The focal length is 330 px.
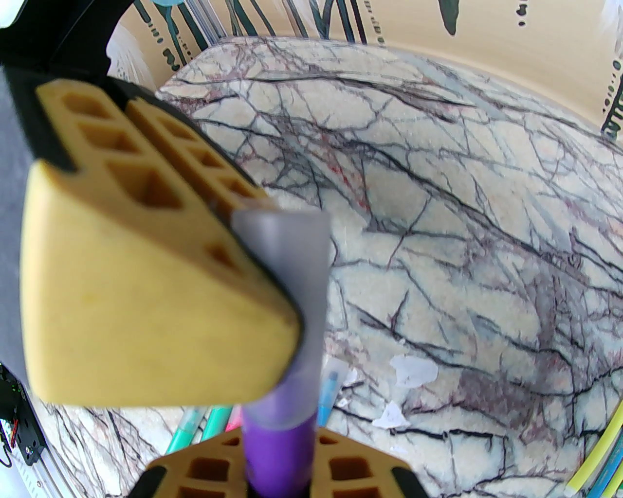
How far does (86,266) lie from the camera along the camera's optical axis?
2.9 cm

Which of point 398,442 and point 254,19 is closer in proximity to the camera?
point 398,442

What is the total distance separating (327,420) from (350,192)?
19.5cm

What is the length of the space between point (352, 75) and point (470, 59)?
0.183 m

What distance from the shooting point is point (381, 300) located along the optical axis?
0.777ft

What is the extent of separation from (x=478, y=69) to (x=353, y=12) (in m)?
0.214

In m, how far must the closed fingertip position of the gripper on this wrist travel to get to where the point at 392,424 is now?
0.145

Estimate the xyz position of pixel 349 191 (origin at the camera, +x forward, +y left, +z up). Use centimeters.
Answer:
(29.1, -6.3, 5.5)

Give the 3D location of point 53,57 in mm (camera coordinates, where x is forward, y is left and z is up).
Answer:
(66, 69, 60)

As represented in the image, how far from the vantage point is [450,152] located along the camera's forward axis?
0.903 feet

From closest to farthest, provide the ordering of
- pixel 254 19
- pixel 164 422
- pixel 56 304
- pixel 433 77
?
pixel 56 304 → pixel 164 422 → pixel 433 77 → pixel 254 19

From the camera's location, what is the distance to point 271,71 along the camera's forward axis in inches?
17.19

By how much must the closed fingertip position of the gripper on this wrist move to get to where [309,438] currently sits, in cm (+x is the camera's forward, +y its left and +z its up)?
(-4.0, -0.3, 1.6)

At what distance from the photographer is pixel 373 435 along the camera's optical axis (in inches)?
7.59

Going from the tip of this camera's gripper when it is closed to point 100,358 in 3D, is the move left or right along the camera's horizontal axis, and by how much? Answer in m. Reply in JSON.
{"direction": "left", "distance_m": 0.024}

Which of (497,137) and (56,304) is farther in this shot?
(497,137)

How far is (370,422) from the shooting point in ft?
0.649

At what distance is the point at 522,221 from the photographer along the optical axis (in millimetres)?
221

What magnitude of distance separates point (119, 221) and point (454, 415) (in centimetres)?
23.3

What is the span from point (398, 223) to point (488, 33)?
12.37 inches

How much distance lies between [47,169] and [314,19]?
1.925ft

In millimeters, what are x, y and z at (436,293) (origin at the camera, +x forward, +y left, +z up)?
(225, -117, -31)

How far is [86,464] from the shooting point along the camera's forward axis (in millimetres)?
240

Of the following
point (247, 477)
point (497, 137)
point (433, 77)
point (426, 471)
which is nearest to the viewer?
point (247, 477)

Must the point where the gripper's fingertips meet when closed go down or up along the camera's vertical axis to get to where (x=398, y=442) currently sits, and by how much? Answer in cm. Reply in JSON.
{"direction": "down", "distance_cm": 8.2}

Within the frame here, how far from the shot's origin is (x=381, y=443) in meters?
0.188
